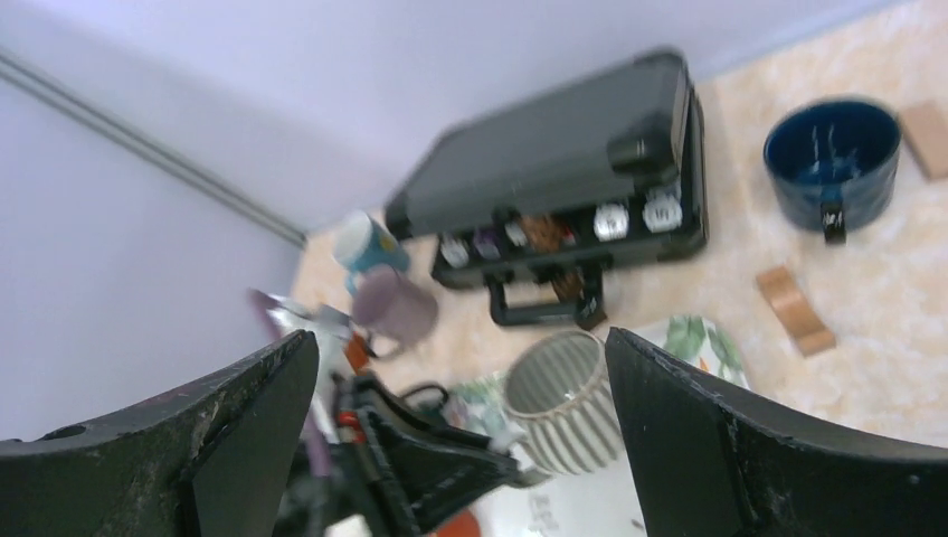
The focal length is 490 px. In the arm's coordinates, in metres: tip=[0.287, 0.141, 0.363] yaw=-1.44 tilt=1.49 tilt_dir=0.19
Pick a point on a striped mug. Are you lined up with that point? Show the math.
Striped mug: at (538, 383)
Where the gripper would land if lowered straight down: (714, 499)
Offset right in the image ~ -0.090 m
Offset up in the image ~ 0.080 m
Image right, in the arm's axes = (cos(yaw), sin(yaw)) = (cos(-1.44), sin(-1.44)) = (0.130, -0.991)
Image up, in the arm's axes = (-sin(yaw), cos(yaw)) = (0.991, 0.130)
Move = offset right * image right + offset up * image up = -0.090 * (0.130, -0.991) + 0.080 * (0.991, 0.130) = (0.068, 0.100) m
Target = tip + move = (0.287, 0.141) + (0.068, 0.100) = (0.355, 0.241) m
Length of the move = sqrt(0.068**2 + 0.100**2) = 0.121 m
Lined up (within 0.02 m)? 0.121 >= 0.02, so no
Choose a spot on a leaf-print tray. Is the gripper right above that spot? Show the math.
Leaf-print tray: at (555, 509)
Where the gripper would land if lowered straight down: (714, 499)
Offset right in the image ~ -0.142 m
Offset up in the image ~ 0.004 m
Image right, in the arm's axes = (cos(yaw), sin(yaw)) = (cos(-1.44), sin(-1.44)) = (0.130, -0.991)
Image up, in the arm's axes = (-sin(yaw), cos(yaw)) = (0.991, 0.130)
Move = offset right * image right + offset up * image up = -0.142 * (0.130, -0.991) + 0.004 * (0.991, 0.130) = (-0.014, 0.141) m
Target = tip + move = (0.287, 0.141) + (-0.014, 0.141) = (0.273, 0.282) m
Length of the move = sqrt((-0.014)**2 + 0.141**2) = 0.142 m
Lined up (within 0.02 m)? 0.142 >= 0.02, so no
